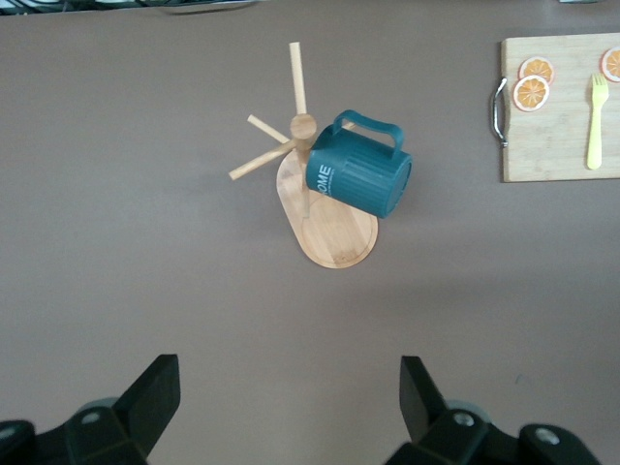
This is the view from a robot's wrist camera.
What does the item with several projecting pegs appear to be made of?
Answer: Light-coloured wood
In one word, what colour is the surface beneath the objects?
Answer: Grey
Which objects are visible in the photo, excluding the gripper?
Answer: Blue mug, mug rack, board, citrus slices, yellow fork
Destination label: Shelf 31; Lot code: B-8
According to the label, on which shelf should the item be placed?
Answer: Shelf 31
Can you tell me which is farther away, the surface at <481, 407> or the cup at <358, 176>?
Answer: surface at <481, 407>
